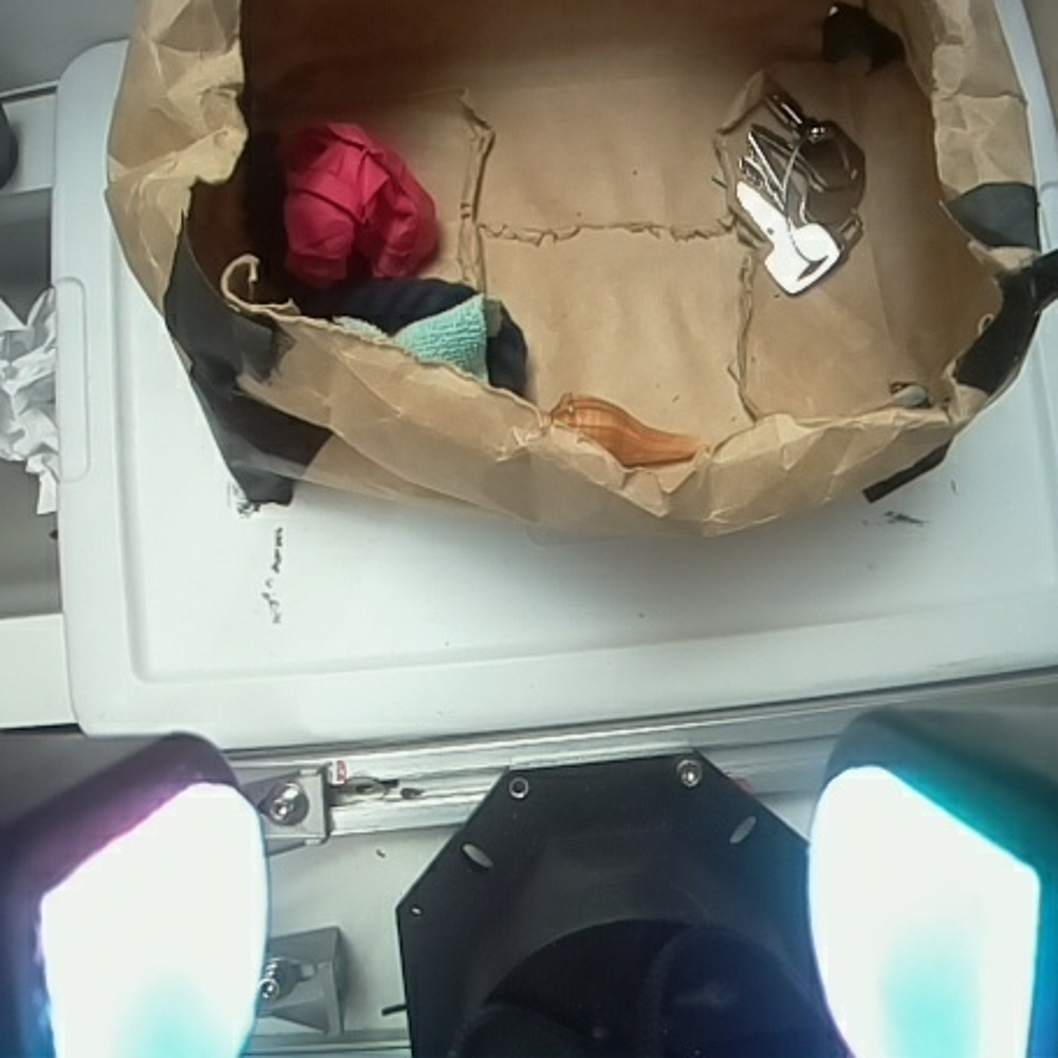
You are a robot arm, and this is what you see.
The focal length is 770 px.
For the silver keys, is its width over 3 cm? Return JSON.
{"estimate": true}
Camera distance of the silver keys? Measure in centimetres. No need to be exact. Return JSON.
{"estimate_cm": 29}
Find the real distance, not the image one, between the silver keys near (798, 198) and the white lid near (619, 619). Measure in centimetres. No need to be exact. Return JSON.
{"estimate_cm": 18}
